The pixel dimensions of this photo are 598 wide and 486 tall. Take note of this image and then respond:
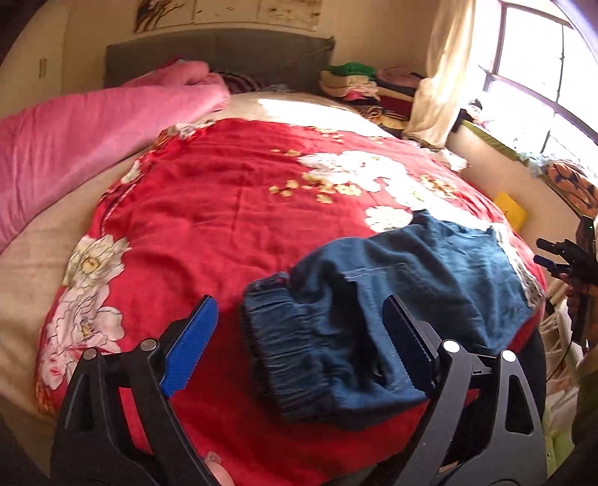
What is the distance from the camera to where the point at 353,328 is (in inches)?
5.75

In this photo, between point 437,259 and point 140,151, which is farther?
point 140,151

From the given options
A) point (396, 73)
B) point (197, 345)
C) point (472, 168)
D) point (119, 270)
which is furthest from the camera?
point (396, 73)

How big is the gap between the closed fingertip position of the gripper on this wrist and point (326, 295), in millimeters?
33

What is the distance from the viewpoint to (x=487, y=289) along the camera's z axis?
0.744 feet

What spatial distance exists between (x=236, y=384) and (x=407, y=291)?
17.6 cm

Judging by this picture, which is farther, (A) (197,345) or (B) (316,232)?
(B) (316,232)

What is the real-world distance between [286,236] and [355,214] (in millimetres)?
116

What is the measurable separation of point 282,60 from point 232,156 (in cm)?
184.0

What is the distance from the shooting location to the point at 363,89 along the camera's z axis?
1.49m

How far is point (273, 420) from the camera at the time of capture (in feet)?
0.41

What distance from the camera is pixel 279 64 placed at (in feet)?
5.25

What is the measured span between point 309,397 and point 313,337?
40 mm

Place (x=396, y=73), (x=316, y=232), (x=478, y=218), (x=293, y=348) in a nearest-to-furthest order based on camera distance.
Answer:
(x=293, y=348) → (x=316, y=232) → (x=478, y=218) → (x=396, y=73)

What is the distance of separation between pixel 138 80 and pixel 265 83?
3.342 feet

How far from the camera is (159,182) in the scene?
30.0cm

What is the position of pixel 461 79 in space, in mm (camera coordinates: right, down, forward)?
(1306, -1275, 1144)

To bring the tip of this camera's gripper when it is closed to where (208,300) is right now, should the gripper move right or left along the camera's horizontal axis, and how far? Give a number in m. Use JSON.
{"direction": "left", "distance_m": 0.043}

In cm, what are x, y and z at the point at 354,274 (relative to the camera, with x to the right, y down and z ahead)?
(4.4, 2.8, 17.7)

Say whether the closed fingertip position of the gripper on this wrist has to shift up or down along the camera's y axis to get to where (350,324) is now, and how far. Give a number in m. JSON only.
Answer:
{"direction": "down", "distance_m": 0.024}

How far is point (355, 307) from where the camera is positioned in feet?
0.50

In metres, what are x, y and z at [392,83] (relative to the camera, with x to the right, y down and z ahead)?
(0.811, -1.332, 1.528)

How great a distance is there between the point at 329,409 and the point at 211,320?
89mm

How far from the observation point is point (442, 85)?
1.29 meters

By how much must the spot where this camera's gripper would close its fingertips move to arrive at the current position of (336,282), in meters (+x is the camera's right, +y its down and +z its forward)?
(0.028, -0.003, 0.033)

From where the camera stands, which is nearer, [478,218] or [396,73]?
[478,218]

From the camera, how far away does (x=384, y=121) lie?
1581 mm
